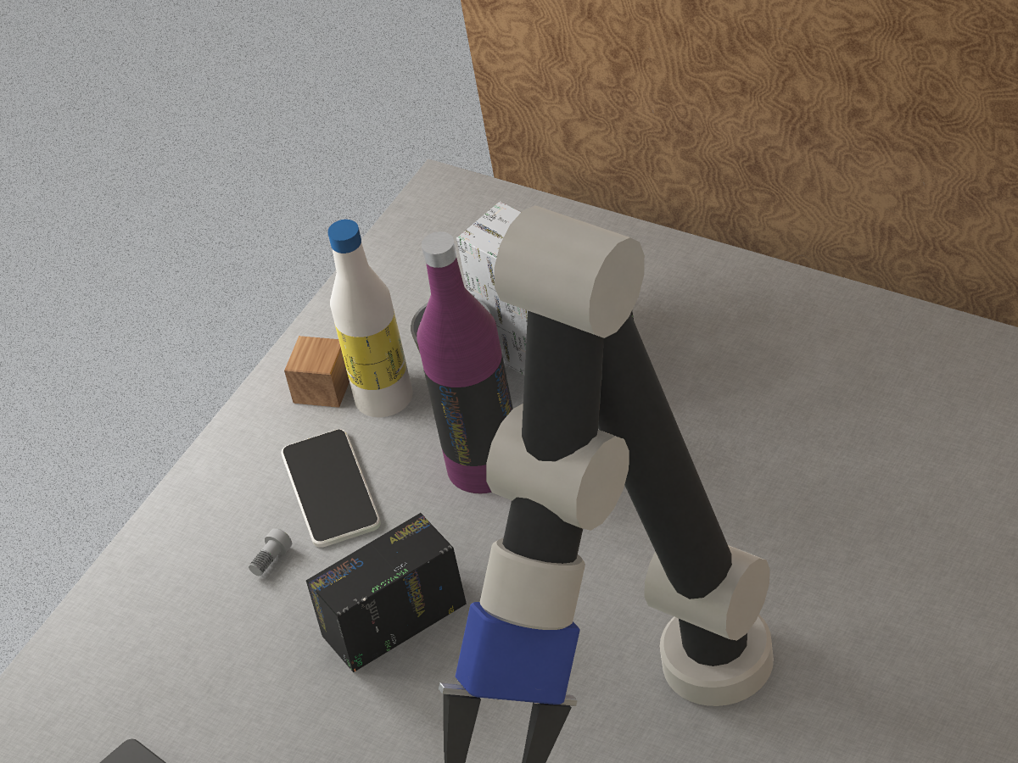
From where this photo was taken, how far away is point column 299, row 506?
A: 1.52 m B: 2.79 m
B
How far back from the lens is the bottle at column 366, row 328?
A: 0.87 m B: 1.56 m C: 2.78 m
C
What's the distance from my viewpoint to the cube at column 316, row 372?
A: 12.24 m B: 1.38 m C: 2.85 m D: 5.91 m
C
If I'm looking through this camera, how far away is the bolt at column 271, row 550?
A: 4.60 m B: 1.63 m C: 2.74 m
C
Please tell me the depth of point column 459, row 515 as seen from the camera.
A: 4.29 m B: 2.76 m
B
